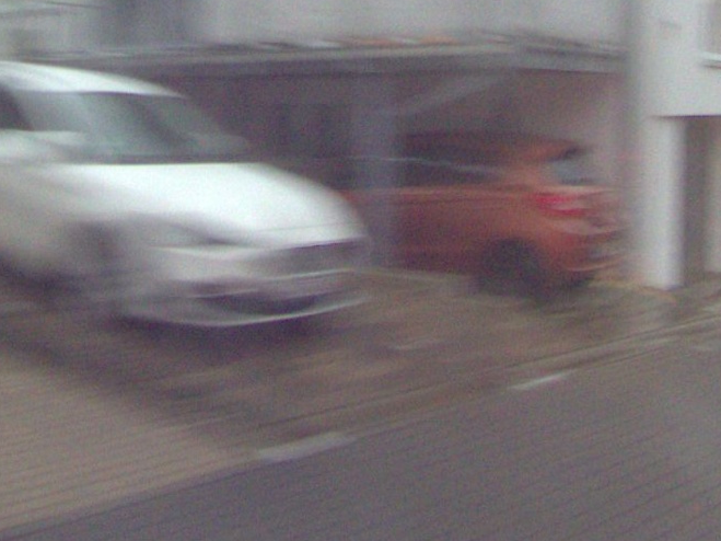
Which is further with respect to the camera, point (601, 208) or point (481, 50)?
point (601, 208)

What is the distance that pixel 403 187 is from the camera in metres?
10.2

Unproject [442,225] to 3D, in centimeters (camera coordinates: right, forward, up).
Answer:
(71, 1005, 40)

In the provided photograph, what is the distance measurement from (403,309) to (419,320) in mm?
353

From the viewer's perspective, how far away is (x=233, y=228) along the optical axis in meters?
6.42

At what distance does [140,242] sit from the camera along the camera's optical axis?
21.0 ft

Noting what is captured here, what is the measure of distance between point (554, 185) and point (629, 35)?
232 centimetres

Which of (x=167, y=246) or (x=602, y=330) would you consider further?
(x=602, y=330)

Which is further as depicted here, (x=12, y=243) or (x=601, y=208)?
(x=601, y=208)

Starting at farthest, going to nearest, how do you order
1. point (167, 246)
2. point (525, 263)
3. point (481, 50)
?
point (525, 263)
point (481, 50)
point (167, 246)

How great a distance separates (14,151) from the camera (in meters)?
7.05

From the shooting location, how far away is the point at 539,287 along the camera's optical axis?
976cm

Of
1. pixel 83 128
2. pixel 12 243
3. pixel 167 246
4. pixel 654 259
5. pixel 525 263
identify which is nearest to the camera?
pixel 167 246

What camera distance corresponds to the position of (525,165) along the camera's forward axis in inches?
386

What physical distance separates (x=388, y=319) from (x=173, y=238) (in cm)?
215

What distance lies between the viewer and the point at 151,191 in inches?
254

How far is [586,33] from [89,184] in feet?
16.9

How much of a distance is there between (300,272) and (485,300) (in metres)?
2.68

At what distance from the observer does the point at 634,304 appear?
1012 centimetres

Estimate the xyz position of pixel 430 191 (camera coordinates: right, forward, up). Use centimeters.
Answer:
(60, 1009, 70)

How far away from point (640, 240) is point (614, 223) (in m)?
1.56

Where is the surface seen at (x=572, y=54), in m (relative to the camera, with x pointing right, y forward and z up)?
(1.85, 10.04, 1.86)

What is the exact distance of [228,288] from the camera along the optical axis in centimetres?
639
